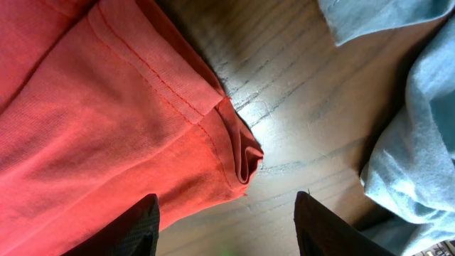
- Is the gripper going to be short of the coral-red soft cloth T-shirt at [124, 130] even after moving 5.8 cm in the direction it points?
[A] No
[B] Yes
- A
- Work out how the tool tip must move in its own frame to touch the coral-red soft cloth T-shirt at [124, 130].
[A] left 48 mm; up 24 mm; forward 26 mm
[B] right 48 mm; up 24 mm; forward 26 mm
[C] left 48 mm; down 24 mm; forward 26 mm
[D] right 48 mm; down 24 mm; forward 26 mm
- A
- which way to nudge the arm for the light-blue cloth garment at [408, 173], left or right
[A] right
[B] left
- A
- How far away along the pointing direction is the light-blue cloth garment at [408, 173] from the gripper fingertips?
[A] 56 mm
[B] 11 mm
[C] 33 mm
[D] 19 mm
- C
